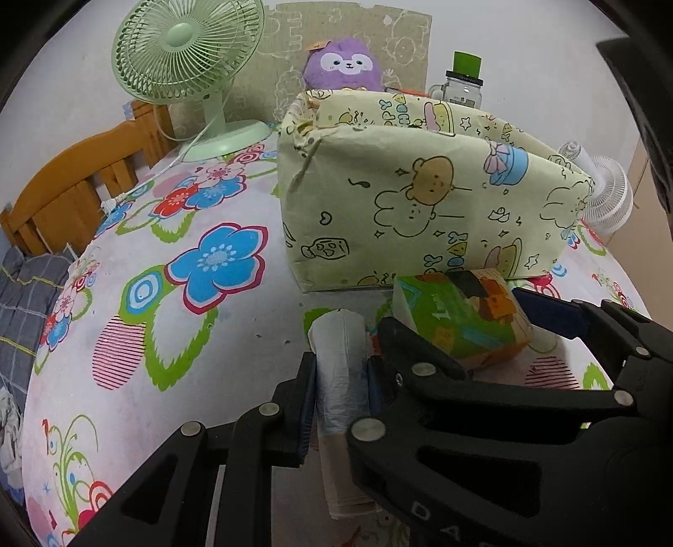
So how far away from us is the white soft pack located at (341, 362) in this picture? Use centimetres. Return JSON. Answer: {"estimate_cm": 11.0}
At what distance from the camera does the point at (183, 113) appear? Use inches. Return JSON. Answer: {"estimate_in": 15.1}
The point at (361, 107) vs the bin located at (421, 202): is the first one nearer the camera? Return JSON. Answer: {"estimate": false}
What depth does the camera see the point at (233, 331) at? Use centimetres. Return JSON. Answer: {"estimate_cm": 14.2}
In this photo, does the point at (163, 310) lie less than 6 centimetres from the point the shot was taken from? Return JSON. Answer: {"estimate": false}
